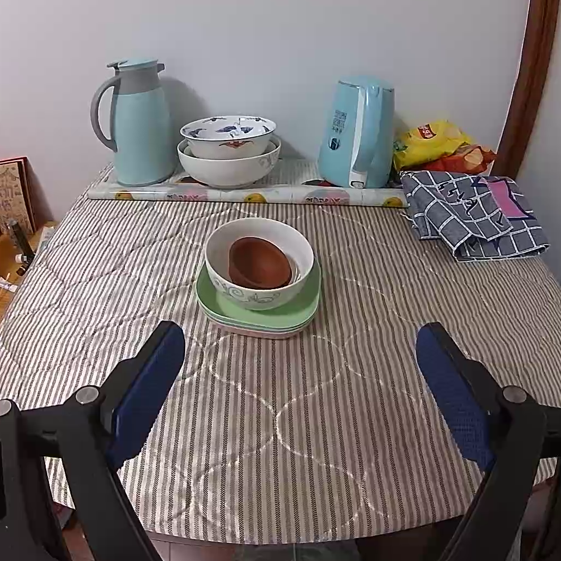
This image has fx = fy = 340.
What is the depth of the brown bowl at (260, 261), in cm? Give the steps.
Actual span ≈ 7.8 cm
Opposite edges: (227, 263), (294, 263)
Span in pixels = 294 - 227 = 67 px
Distance = focal length · actual span / span in pixels = 340 · 7.8 / 67 = 39.6 cm
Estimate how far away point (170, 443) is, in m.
0.258
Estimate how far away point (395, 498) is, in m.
0.229
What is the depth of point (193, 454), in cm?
25.4
